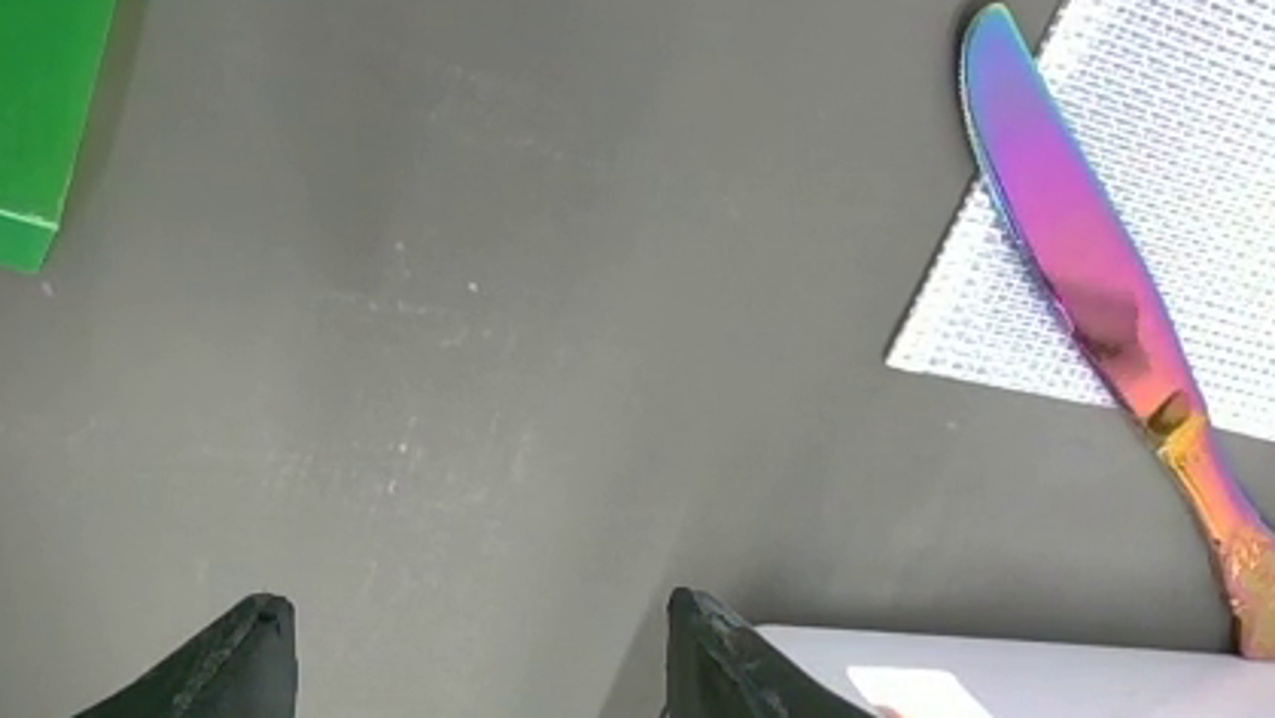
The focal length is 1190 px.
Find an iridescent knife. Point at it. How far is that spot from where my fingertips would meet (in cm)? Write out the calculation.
Where the fingertips would meet: pixel (476, 621), depth: about 14.9 cm
Iridescent knife: pixel (1109, 317), depth: about 23.4 cm
Forward = object depth - fingertip depth = 23.4 - 14.9 = 8.5 cm
Right of the fingertips: about 12.6 cm
Down from the fingertips: about -4.9 cm
Total distance = sqrt(forward^2 + right^2 + down^2) = sqrt(8.5^2 + 12.6^2 + (-4.9)^2) = 16.0 cm
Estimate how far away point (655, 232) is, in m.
0.198
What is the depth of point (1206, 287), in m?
0.242
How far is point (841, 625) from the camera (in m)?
0.263
